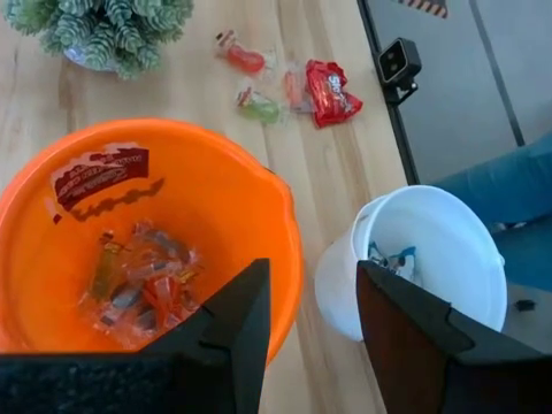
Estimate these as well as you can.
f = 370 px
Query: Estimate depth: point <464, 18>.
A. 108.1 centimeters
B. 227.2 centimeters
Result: B.
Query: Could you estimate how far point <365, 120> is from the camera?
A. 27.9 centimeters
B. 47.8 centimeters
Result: B.
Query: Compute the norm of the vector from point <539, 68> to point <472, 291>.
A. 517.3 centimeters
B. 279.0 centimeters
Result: B.
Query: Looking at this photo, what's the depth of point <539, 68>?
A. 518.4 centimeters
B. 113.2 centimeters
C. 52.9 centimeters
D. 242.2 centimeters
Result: D.
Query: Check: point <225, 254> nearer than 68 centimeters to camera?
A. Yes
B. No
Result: A.
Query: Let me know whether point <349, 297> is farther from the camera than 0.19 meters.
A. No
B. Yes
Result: B.
